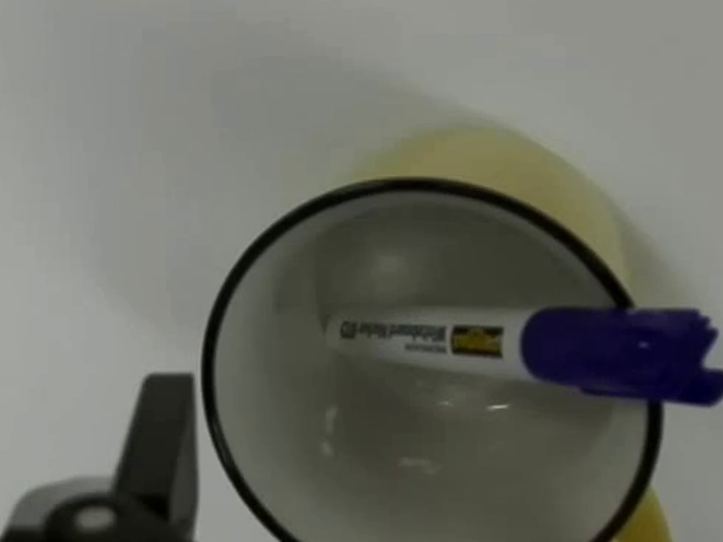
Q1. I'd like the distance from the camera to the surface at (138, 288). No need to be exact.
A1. 330 mm

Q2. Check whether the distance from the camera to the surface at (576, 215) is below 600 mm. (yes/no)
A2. yes

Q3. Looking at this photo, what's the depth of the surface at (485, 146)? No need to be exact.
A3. 286 mm

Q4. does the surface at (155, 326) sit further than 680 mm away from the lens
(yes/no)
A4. no

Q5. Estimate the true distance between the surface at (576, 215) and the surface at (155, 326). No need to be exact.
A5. 136 mm

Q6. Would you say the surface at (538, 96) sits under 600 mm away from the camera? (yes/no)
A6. yes

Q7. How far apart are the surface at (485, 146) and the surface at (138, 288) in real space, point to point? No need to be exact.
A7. 117 mm

